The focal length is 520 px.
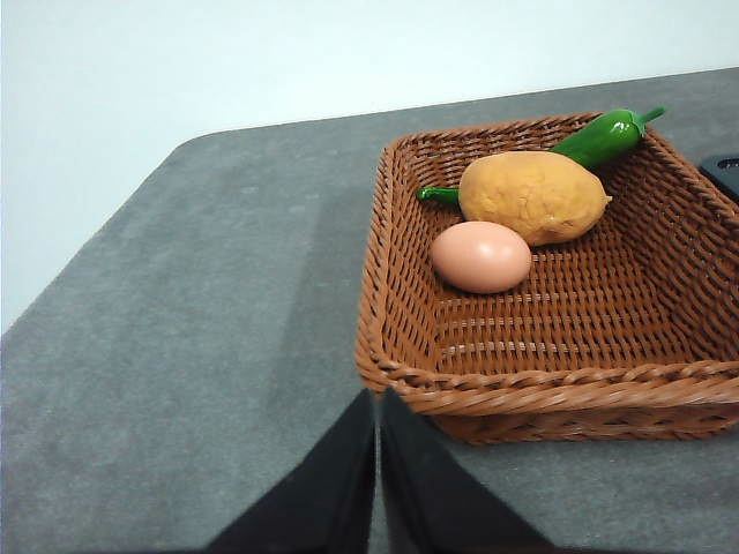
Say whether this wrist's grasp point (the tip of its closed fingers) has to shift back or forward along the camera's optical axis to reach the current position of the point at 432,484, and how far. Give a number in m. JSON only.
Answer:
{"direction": "back", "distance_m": 0.042}

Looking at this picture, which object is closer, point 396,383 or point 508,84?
point 396,383

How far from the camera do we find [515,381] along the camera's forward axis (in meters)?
0.193

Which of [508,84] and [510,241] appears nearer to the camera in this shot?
[510,241]

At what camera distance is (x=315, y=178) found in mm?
543

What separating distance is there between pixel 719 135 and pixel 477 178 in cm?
31.7

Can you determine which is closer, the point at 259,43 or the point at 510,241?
the point at 510,241

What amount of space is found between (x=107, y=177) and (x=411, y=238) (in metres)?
0.580

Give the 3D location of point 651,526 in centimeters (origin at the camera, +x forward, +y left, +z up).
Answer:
(20.5, -10.7, -9.7)

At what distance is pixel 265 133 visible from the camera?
0.699 m

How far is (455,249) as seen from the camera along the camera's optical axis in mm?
308

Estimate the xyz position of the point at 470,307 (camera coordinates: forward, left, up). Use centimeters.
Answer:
(31.4, -5.5, -1.8)

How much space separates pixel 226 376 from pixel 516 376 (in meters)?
0.180

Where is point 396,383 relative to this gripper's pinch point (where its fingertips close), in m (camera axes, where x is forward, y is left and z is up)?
(0.079, -0.006, -0.011)

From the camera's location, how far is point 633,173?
36.5 centimetres

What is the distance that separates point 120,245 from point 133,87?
31.6 cm

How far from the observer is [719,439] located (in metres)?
0.233

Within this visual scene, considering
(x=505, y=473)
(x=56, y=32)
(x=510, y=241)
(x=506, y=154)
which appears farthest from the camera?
(x=56, y=32)

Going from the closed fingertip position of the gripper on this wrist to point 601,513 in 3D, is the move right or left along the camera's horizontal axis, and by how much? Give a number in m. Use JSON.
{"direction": "right", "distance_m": 0.089}

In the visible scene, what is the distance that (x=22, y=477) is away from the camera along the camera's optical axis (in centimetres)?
26.3

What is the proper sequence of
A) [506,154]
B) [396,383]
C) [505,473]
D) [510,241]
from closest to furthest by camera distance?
[396,383], [505,473], [510,241], [506,154]

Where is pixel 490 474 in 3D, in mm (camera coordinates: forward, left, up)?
(232, -49, -87)

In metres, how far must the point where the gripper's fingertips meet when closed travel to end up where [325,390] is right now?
0.169

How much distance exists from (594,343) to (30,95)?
742mm

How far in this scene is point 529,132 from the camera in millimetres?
417

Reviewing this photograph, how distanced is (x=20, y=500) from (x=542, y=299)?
0.292 metres

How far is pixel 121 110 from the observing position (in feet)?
2.268
